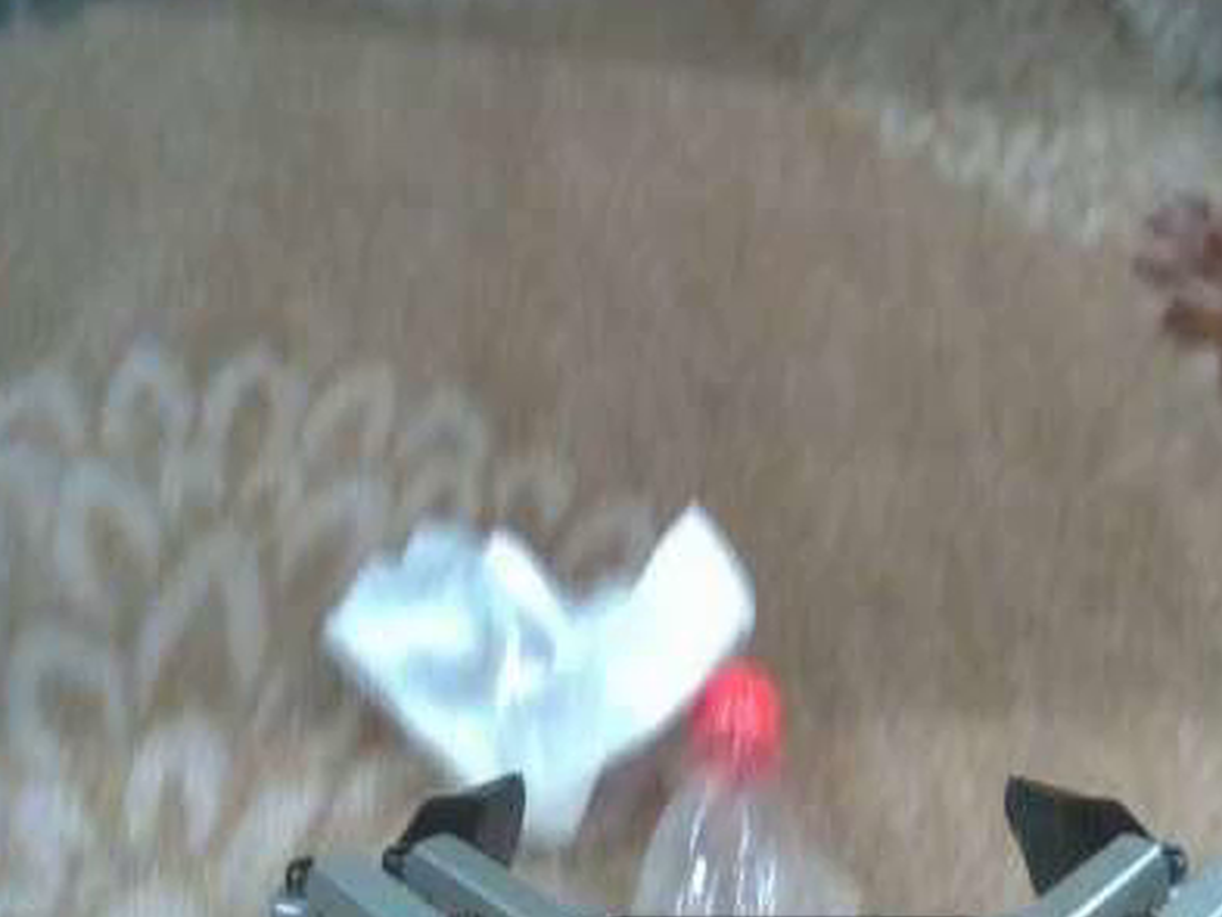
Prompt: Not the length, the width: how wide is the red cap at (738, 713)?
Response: ~30 millimeters

